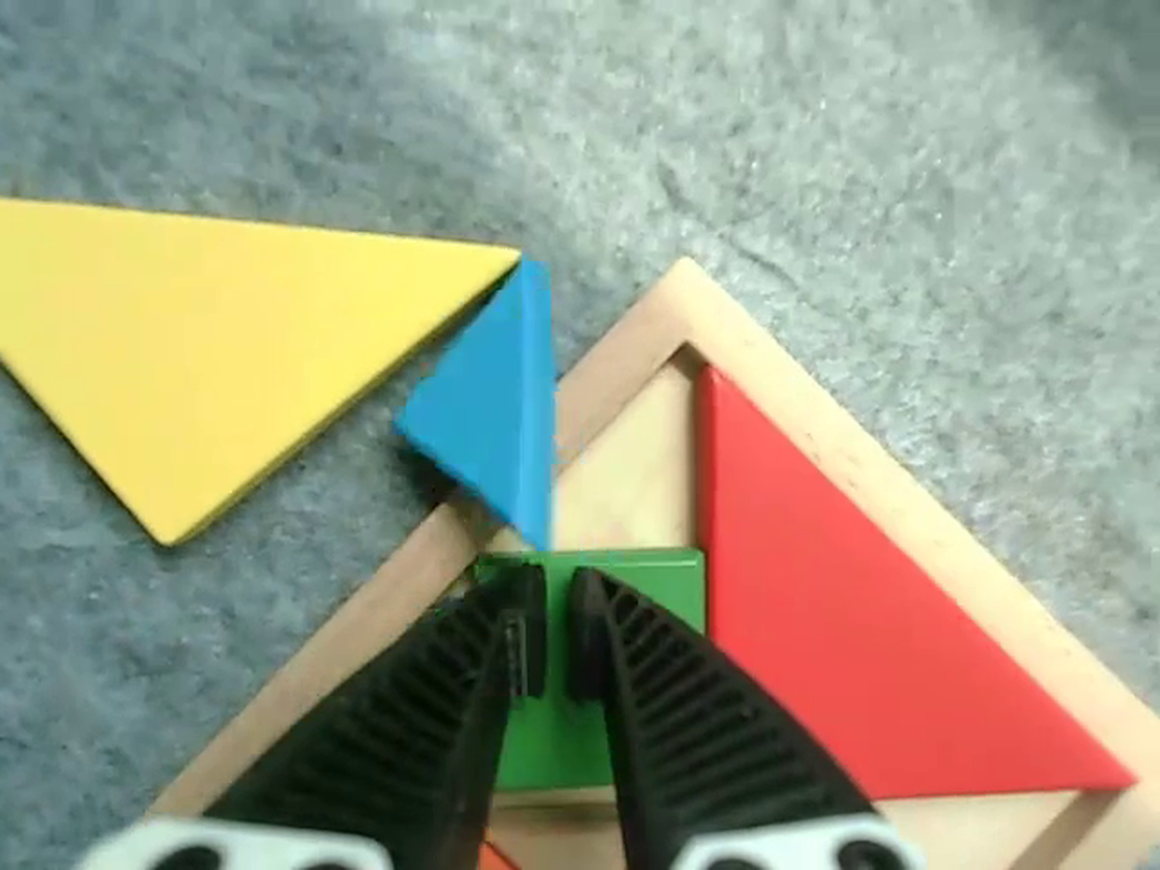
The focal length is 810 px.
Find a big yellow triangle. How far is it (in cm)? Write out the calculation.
Location: (220, 347)
Endpoints: (233, 504), (260, 224)
Span in pixels = sqrt((260 - 233)**2 + (504 - 224)**2) = 281 px
Physical span ~ 4.1 cm
Depth = focal length * physical span / span in pixels = 810 * 4.1 / 281 = 11.8 cm
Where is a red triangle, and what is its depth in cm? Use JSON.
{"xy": [852, 618], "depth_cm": 12.6}
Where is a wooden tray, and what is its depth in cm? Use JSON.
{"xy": [816, 434], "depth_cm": 12.6}
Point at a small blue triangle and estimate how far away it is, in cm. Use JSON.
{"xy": [486, 408], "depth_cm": 11.6}
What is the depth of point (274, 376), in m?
0.120
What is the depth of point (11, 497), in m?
0.127
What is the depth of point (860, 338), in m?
0.136
